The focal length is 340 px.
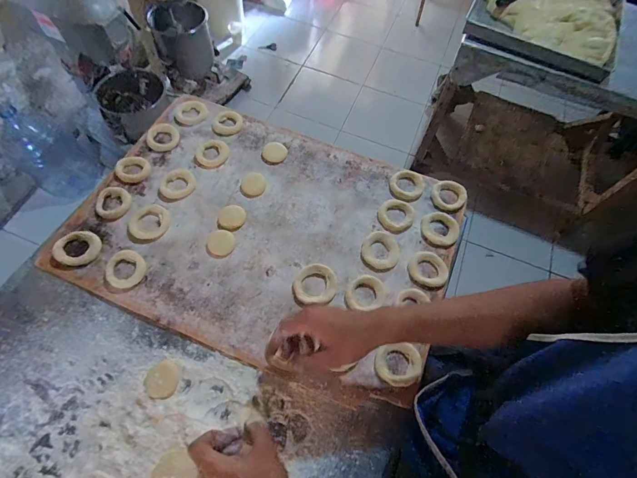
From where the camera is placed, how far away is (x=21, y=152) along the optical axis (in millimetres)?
1500

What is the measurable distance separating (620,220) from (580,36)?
84.2 cm

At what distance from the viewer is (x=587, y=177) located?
1.581 meters

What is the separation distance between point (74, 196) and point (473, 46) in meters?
1.868

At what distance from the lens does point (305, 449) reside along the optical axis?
1.500ft

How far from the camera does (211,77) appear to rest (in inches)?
75.89

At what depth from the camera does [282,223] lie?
59.7 centimetres

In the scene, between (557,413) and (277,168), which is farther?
(277,168)

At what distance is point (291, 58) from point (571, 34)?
5.629 feet

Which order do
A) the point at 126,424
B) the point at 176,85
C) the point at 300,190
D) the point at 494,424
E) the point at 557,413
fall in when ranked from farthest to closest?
the point at 176,85 → the point at 300,190 → the point at 126,424 → the point at 494,424 → the point at 557,413

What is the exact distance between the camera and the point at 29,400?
466 mm

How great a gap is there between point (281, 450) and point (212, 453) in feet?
0.394

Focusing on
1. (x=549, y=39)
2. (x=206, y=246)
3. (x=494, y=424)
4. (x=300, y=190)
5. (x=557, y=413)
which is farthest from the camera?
(x=549, y=39)

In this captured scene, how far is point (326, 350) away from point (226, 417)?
18.6 centimetres

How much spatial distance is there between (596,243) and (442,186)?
1.435 metres

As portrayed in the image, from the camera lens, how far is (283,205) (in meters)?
0.615

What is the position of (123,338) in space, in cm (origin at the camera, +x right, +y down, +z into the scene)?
(-28.8, 14.7, 51.0)

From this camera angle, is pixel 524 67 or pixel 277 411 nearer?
pixel 277 411

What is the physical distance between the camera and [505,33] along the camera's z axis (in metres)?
1.167

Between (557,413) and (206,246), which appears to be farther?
(206,246)

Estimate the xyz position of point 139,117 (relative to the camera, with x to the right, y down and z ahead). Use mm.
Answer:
(-830, -564, 1600)

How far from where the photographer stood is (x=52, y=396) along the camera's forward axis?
47.0cm

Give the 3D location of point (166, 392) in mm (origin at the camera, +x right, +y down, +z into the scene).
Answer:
(-208, 210, 473)
